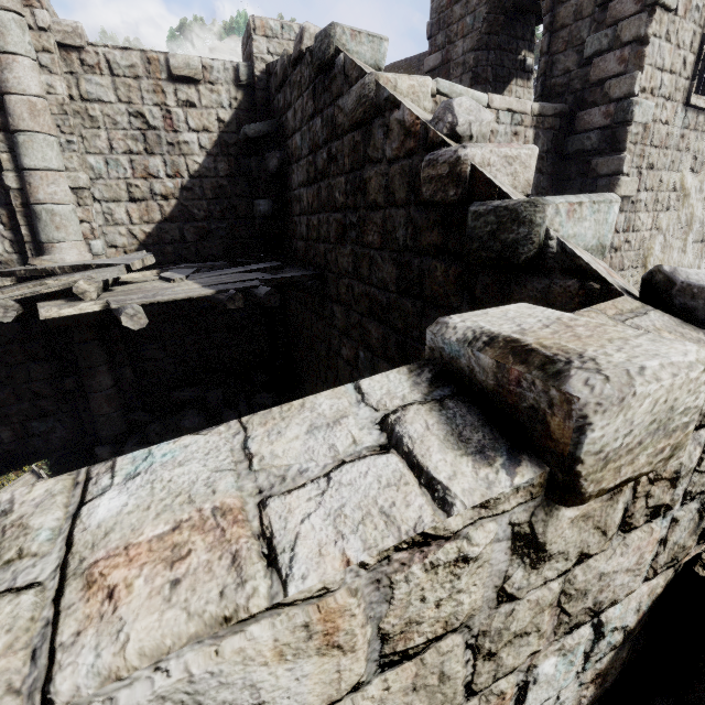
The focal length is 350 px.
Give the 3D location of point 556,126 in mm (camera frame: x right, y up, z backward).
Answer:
(4354, 4824, -7512)

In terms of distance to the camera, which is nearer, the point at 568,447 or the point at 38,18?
the point at 568,447

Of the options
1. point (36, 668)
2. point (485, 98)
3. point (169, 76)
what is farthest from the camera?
point (169, 76)

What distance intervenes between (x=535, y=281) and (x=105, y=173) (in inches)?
359

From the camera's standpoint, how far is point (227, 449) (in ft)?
3.86

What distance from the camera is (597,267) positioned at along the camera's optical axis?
2.28 m

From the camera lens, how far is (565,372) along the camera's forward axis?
105 cm

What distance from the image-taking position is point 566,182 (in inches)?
309

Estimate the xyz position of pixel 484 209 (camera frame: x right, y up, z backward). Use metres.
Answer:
(1.01, 1.09, -2.71)

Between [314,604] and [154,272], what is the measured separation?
7.28 meters

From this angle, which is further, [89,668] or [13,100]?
[13,100]

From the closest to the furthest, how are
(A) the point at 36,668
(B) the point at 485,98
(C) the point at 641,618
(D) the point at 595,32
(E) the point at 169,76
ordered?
(A) the point at 36,668, (C) the point at 641,618, (B) the point at 485,98, (D) the point at 595,32, (E) the point at 169,76

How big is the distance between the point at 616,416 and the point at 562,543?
596 mm

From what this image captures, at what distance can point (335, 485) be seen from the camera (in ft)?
3.45

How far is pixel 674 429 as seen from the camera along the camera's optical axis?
1.18 m

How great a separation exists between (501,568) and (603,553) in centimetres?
63

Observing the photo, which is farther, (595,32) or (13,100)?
(595,32)

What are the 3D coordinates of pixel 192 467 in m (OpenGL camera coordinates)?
(-0.51, -0.37, -1.12)

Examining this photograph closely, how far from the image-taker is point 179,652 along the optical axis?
2.45 ft

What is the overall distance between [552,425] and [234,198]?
9.45 metres

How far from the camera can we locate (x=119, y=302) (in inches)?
177

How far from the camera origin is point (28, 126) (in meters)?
6.56

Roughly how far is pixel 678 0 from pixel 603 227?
762cm
